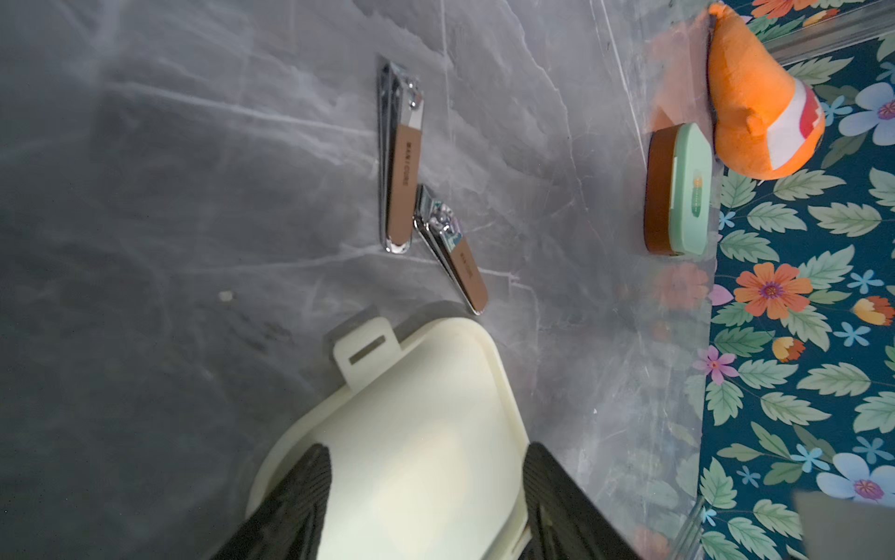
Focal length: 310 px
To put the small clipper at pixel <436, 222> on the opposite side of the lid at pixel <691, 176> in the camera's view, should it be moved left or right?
Right.
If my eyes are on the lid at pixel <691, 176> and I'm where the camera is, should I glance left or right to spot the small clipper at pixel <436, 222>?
Left.
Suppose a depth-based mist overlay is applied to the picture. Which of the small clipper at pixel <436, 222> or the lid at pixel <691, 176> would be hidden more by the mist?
The lid.
